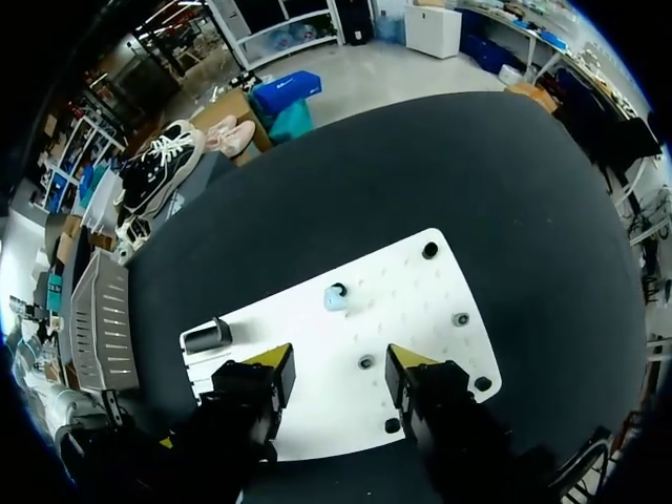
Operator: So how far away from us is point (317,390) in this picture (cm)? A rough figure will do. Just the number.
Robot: 16
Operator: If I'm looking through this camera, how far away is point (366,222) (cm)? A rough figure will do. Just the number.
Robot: 20
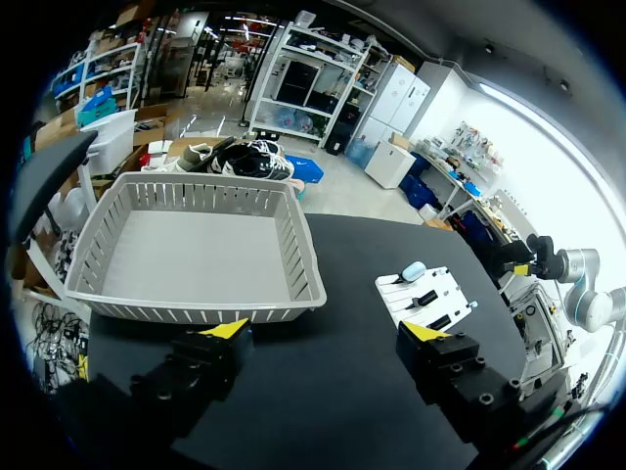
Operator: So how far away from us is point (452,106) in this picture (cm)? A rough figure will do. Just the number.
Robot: 265
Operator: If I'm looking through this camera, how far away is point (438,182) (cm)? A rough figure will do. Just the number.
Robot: 306
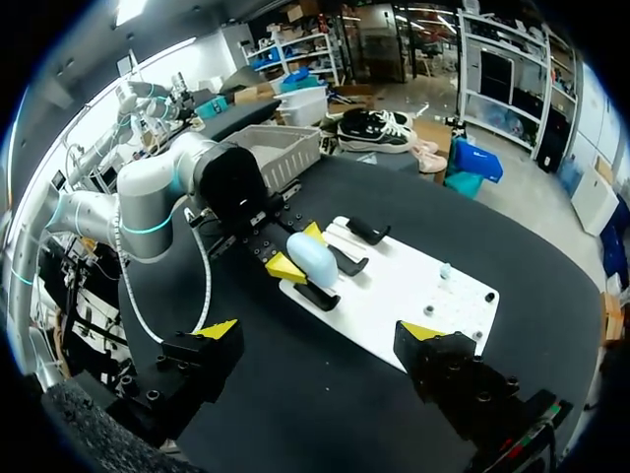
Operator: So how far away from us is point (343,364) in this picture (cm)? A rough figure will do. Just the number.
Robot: 23
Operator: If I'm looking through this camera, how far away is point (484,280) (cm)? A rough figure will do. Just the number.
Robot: 24
